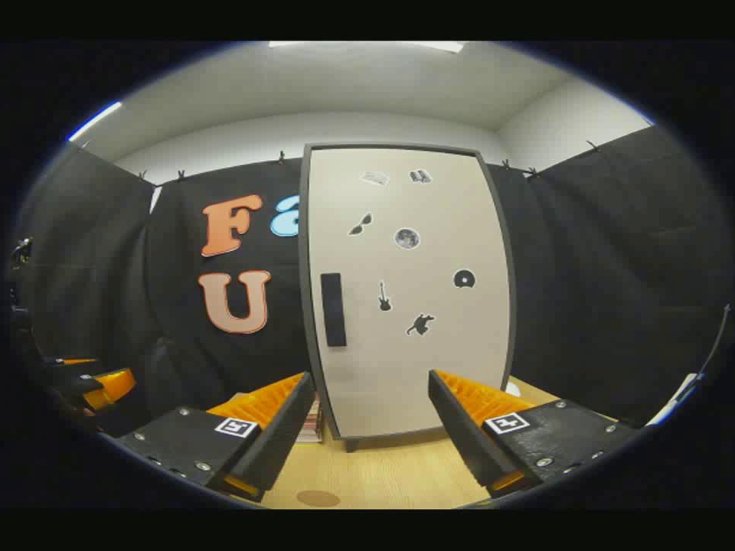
Q: What's the camera depth reading for the shut cabinet door at (x=410, y=307)? Answer in centimetres.
A: The shut cabinet door at (x=410, y=307) sits about 40 cm away.
Q: Looking at this photo, what's the depth of pixel (x=445, y=174)? Answer in centimetres.
A: I'd estimate 41 cm.
Q: What's the length of the vector from pixel (x=323, y=245) to the shut cabinet door at (x=410, y=307)? Answer in centimetres.
A: That's roughly 20 cm.
Q: Looking at this photo, what's the depth of pixel (x=356, y=252)? Answer in centimetres.
A: Its depth is about 40 cm.
Q: How far does the camera sit from pixel (x=395, y=183)? Answer in centimetres.
A: Estimated at 41 cm.
